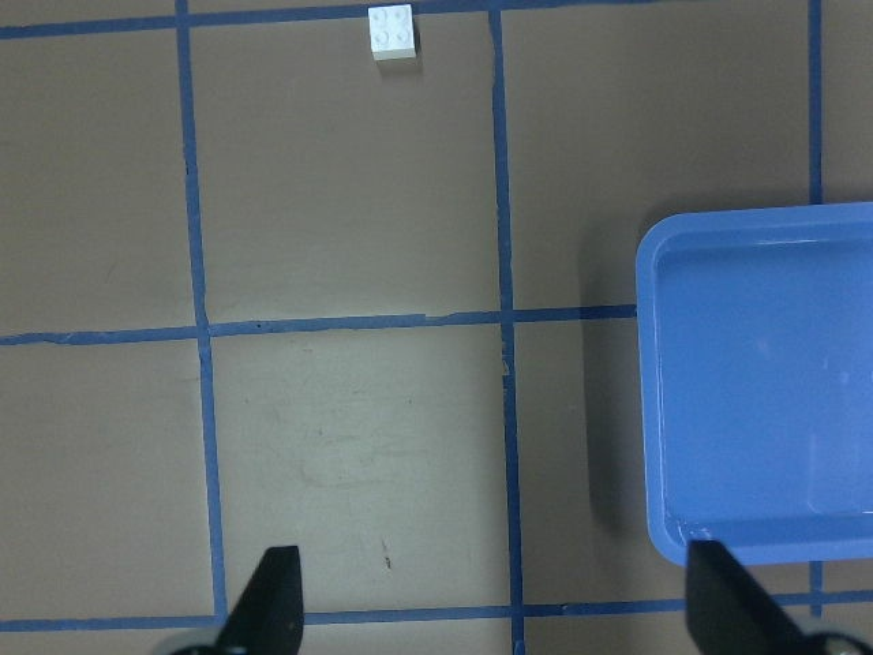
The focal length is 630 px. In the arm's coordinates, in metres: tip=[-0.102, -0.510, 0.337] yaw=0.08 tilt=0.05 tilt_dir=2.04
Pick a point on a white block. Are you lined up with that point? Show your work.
White block: pixel (392, 37)
Where the gripper would land: (465, 377)
Gap right in the image ≈ -0.054 m
Gap up in the image ≈ 0.260 m
Image right, in the arm's axes = (cos(yaw), sin(yaw)) = (cos(0.08), sin(0.08)) = (0.997, 0.080)
Image up, in the arm's axes = (-sin(yaw), cos(yaw)) = (-0.080, 0.997)
Move = gap right · image right + gap up · image up = -0.054 · (0.997, 0.080) + 0.260 · (-0.080, 0.997) = (-0.075, 0.255) m
Goal = tip + move = (-0.102, -0.510) + (-0.075, 0.255) = (-0.177, -0.255) m
Length of the move = √((-0.075)² + 0.255²) = 0.266 m
Lined up (within 0.02 m)? 0.266 ≥ 0.02, so no
